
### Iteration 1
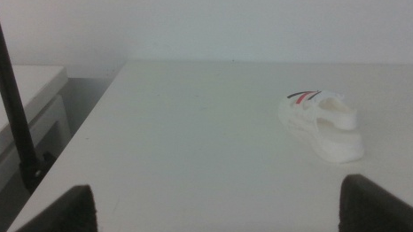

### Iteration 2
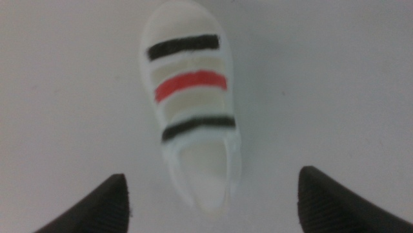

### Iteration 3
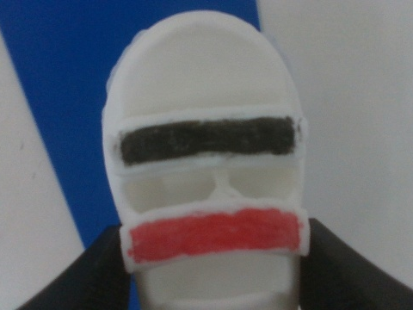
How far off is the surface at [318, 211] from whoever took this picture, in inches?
The depth is 7.3 inches.
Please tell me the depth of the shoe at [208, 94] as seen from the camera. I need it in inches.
3.7 inches.
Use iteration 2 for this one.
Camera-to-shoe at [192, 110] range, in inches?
6.1 inches from the camera.
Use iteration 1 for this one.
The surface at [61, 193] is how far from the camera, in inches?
14.6 inches from the camera.
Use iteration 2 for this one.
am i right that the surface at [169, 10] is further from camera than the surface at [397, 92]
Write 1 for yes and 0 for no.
0
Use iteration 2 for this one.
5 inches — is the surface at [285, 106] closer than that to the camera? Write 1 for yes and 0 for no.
0
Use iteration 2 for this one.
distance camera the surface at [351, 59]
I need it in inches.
It's about 7.7 inches away.
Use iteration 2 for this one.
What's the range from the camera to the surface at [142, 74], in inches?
7.3 inches or so.
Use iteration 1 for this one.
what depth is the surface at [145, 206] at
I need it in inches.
Maybe 13.8 inches.
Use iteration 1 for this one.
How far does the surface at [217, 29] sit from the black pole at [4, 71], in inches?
About 12.1 inches.
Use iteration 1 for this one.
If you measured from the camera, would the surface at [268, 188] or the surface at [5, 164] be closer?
The surface at [268, 188] is the nearer one.
